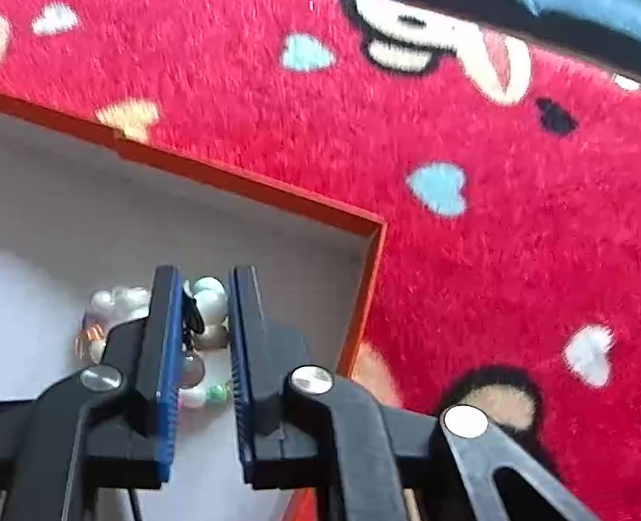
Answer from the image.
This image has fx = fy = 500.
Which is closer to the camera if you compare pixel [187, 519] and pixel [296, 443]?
Comparing pixel [187, 519] with pixel [296, 443], the nearer to the camera is pixel [296, 443].
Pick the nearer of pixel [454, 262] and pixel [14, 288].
Comparing pixel [454, 262] with pixel [14, 288], the nearer to the camera is pixel [14, 288].
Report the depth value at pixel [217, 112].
Looking through the camera, pixel [217, 112] is about 23.9 cm away.
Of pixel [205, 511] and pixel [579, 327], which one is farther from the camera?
Between pixel [579, 327] and pixel [205, 511], the more distant from the lens is pixel [579, 327].
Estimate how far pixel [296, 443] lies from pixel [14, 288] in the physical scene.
The vector from pixel [14, 288] to pixel [296, 443] has a length of 16.1 cm.
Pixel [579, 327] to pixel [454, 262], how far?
Pixel [579, 327] and pixel [454, 262] sit about 7.3 cm from each other.
